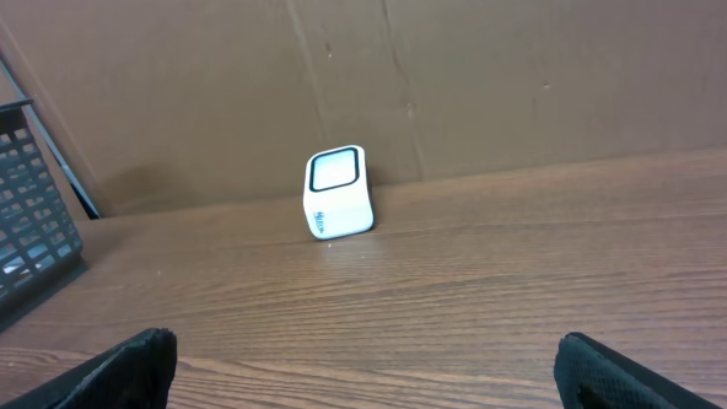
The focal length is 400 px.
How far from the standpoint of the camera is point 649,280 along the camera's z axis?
0.34 m

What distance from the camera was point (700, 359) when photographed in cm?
26.3

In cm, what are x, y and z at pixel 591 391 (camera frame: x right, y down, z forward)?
(4.6, 3.8, 8.0)

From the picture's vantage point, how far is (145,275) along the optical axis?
602 mm

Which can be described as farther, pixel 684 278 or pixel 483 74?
pixel 483 74

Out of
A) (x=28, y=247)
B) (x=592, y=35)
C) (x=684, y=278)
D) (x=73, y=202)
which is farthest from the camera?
(x=73, y=202)

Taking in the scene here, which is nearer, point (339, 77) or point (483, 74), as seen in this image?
point (483, 74)

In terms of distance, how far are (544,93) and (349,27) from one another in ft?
0.95

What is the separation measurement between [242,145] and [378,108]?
277 mm

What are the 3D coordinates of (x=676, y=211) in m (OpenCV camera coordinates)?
(0.327, 0.008, 0.409)

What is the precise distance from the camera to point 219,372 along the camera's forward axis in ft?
1.22

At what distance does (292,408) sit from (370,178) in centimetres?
43.0

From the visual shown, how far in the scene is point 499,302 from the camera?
0.36 m

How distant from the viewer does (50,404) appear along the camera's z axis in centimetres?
6.1

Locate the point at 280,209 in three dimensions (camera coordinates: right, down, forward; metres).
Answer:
(-0.145, 0.009, 0.702)

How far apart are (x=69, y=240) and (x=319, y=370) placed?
538 mm

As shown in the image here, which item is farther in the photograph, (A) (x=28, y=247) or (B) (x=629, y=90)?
(A) (x=28, y=247)

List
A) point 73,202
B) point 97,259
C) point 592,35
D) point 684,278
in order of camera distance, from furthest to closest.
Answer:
point 73,202, point 97,259, point 592,35, point 684,278

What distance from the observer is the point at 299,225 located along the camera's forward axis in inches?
24.51

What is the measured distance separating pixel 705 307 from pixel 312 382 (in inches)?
12.35

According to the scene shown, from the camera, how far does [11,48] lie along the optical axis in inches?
31.74

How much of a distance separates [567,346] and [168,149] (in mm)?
847

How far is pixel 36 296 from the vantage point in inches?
23.66
